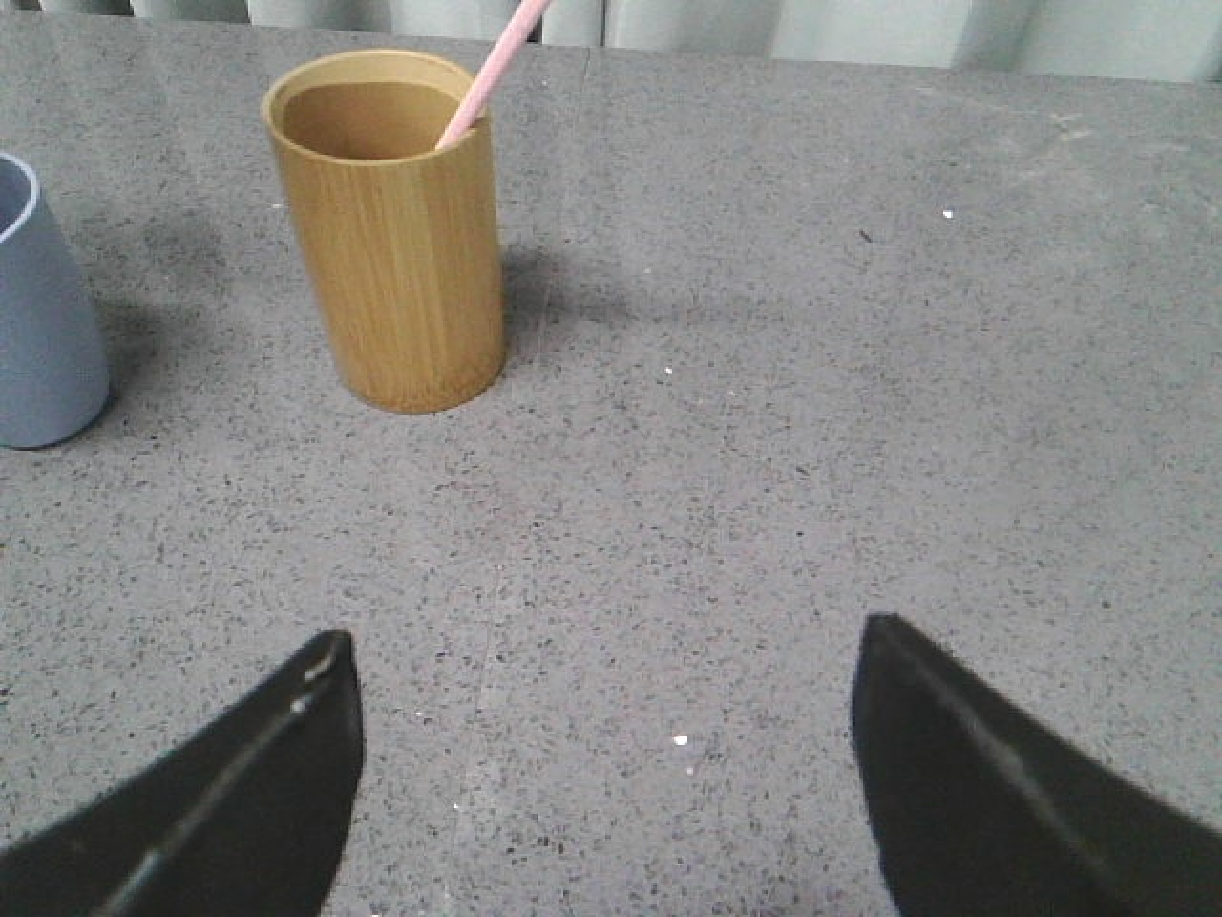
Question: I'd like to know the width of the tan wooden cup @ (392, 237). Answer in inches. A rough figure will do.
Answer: Something like 3in.

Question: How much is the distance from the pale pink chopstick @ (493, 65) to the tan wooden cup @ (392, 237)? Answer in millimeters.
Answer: It comes to 71mm.

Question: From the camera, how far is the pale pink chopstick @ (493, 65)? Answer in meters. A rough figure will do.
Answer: Somewhere near 0.31m.

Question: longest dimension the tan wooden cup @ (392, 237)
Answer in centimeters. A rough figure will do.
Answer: It's about 15cm long.

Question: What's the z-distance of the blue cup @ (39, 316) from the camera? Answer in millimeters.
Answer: 358mm from the camera.

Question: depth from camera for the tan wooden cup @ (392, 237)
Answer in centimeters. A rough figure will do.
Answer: It's roughly 34cm from the lens.

